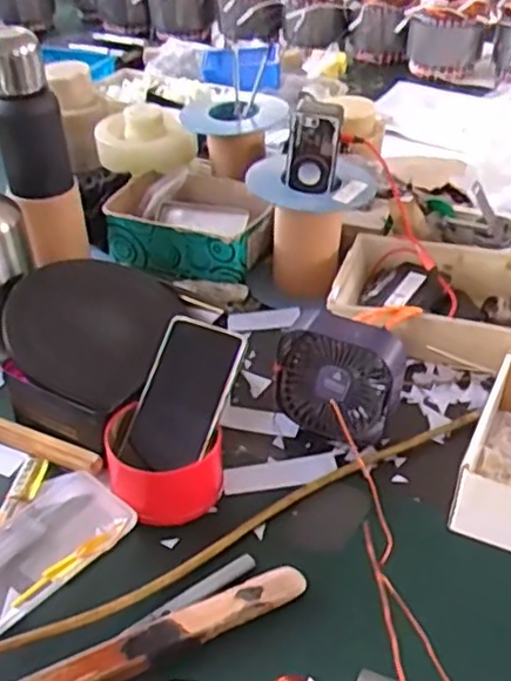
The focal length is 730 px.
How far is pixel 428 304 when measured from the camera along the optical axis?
0.87 metres

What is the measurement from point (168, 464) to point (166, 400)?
59 mm

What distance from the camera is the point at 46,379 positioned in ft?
2.35

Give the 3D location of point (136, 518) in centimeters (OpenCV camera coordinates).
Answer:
(-10.5, 15.8, 63.4)

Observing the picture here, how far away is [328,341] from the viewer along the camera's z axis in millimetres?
720

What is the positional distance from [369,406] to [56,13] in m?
1.70

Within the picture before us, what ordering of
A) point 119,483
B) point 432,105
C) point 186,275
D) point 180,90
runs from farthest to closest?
point 432,105 > point 180,90 > point 186,275 > point 119,483

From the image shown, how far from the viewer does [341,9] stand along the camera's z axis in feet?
5.42

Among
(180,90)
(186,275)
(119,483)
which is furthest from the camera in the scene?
(180,90)

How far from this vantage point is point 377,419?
2.302 ft

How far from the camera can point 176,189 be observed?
3.493ft

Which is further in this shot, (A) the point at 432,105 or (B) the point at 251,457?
(A) the point at 432,105

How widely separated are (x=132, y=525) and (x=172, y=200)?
556mm

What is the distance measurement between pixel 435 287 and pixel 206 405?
1.198ft

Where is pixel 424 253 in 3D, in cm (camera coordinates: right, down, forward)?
(20.5, -10.4, 89.7)

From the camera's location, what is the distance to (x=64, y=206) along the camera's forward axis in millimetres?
889

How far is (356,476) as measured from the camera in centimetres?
69.1

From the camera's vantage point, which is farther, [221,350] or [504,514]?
[221,350]

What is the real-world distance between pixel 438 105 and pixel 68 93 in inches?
27.50

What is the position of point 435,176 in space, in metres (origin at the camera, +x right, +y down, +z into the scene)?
(0.291, -0.263, 1.209)

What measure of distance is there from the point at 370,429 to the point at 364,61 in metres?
1.16

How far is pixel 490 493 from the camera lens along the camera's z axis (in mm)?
592
